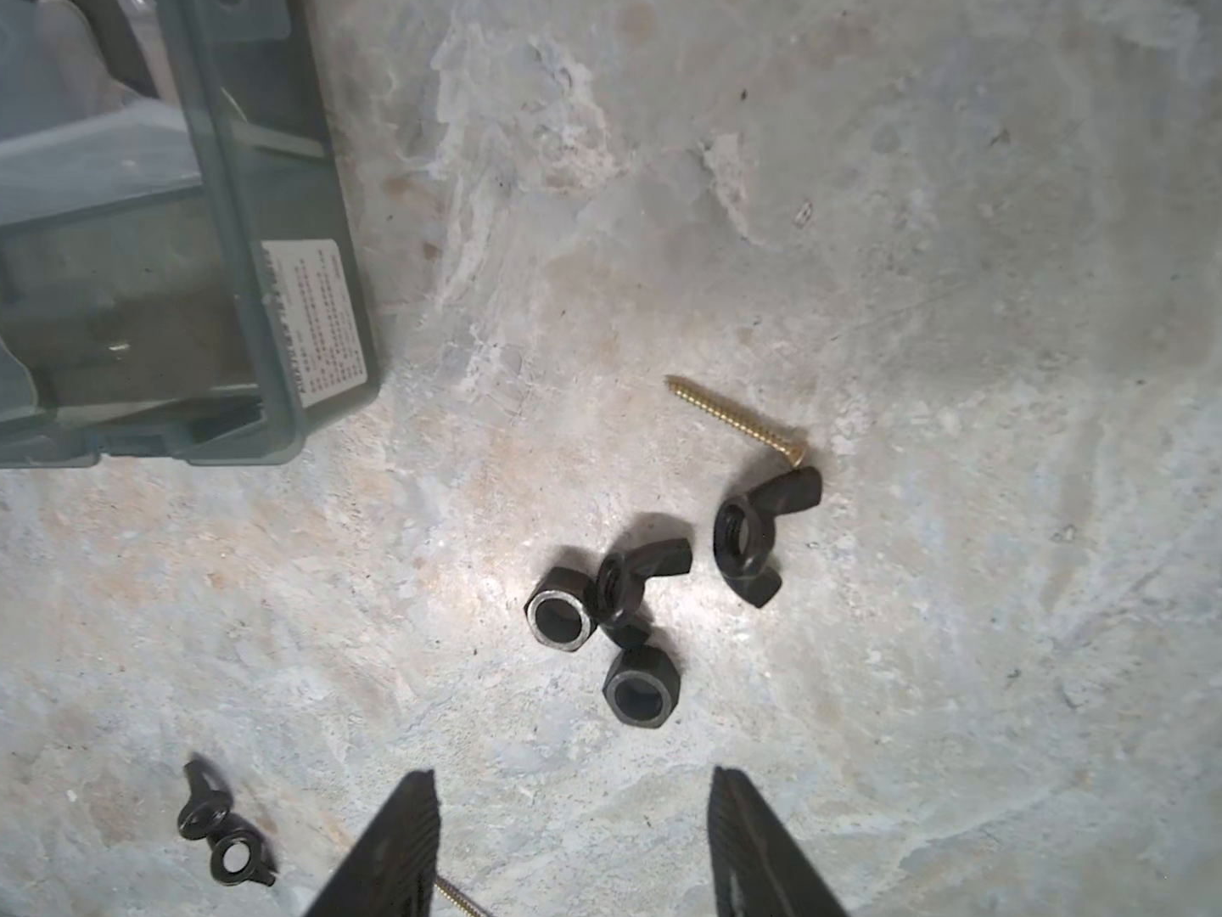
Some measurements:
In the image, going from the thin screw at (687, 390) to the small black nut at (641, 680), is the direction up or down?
Down
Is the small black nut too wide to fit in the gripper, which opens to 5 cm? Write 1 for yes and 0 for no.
0
